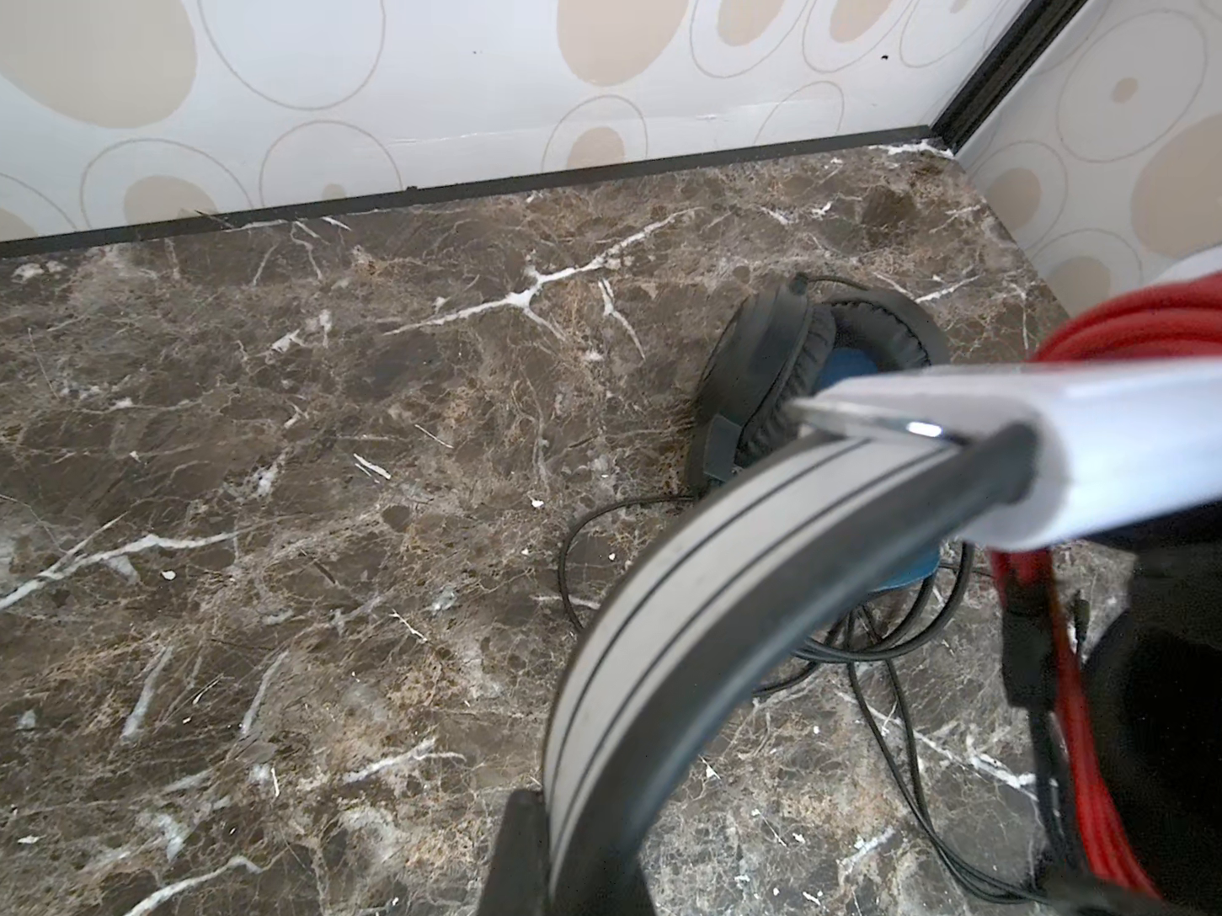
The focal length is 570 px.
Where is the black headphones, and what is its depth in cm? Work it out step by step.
Position in the image: (783, 338)
Edges: (693, 413), (906, 296)
Span in pixels = √((906 − 693)² + (413 − 296)²) = 243 px
True span ≈ 14.0 cm
Depth = focal length × true span / span in pixels = 570 × 14.0 / 243 = 32.8 cm
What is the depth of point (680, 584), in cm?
7.3
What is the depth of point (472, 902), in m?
0.278
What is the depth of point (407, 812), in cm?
28.7
